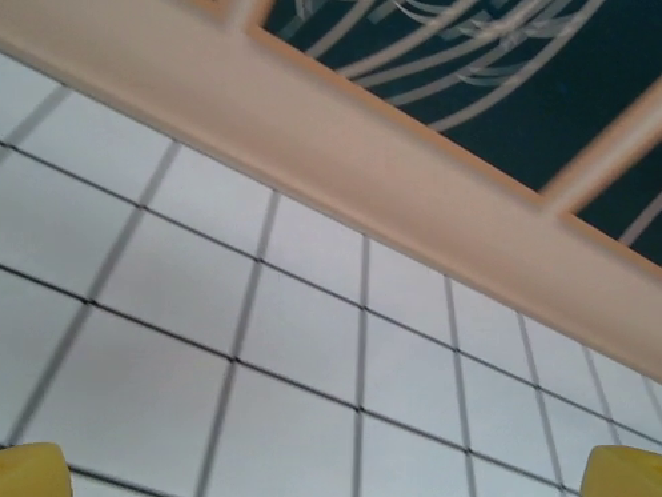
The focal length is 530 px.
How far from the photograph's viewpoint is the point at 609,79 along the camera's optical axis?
45.1 cm

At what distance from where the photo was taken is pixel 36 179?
1.207 ft

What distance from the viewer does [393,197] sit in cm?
54.4

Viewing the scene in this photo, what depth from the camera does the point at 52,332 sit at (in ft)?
0.984

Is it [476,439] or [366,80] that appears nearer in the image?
[476,439]

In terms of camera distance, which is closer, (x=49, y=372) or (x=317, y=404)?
(x=49, y=372)

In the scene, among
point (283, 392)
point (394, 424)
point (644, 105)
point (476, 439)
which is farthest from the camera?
point (644, 105)

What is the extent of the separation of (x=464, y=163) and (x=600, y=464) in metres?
0.448

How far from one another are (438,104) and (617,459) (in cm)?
42.8

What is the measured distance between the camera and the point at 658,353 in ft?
2.147

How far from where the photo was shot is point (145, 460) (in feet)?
0.916

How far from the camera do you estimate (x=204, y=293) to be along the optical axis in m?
0.377

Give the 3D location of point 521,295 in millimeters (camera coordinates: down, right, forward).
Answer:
(54, 217, 604)

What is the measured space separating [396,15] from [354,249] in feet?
0.667

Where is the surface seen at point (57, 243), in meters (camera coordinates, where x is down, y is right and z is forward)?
(-0.004, -0.180, 0.342)

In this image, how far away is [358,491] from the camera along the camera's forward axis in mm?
334

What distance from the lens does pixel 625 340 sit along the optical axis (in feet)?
2.112

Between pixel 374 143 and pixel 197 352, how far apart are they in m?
0.269

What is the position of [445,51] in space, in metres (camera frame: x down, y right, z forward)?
(-0.163, 0.095, 0.447)

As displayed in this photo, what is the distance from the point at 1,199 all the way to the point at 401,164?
33.9cm

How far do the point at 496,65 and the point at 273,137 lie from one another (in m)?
0.207

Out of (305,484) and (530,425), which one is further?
(530,425)

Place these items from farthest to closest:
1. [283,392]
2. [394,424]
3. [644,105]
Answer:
[644,105]
[394,424]
[283,392]
